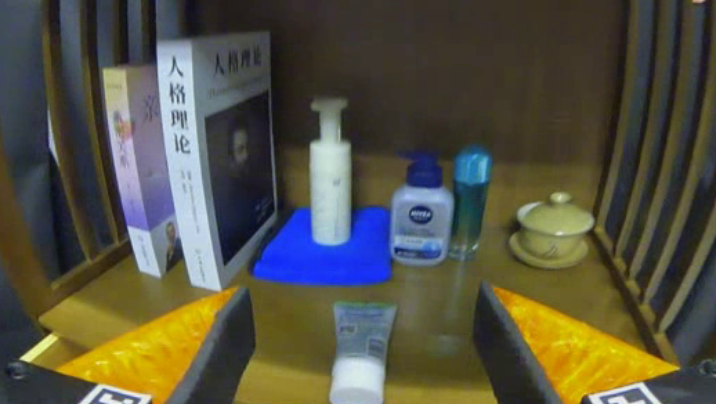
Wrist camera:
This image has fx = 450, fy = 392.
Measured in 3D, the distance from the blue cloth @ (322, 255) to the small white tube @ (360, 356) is 6.5 inches.
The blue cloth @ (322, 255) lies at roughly 17.8 inches from the camera.
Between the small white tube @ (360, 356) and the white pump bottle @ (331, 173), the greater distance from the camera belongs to the white pump bottle.
